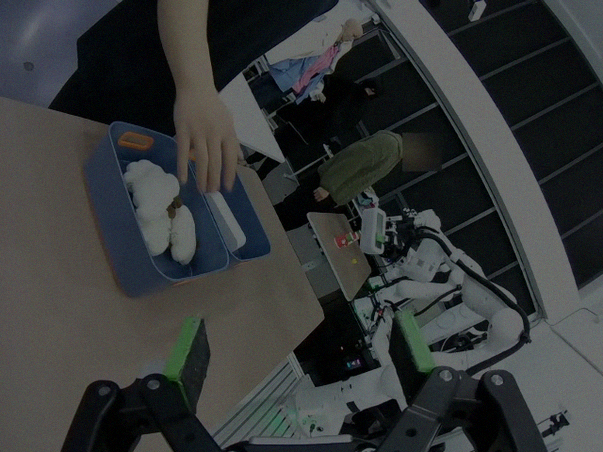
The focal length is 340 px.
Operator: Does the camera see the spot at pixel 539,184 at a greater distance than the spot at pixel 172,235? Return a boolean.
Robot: true
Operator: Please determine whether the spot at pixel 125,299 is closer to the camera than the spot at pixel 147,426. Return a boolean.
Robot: false
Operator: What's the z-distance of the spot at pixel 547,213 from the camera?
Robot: Looks like 341.4 centimetres.
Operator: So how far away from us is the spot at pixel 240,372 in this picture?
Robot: I'd say 62.4 centimetres.
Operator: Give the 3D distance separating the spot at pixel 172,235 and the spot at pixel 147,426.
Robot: Straight line: 51.4 centimetres.
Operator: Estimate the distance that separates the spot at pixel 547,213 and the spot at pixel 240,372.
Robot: ~422.5 centimetres
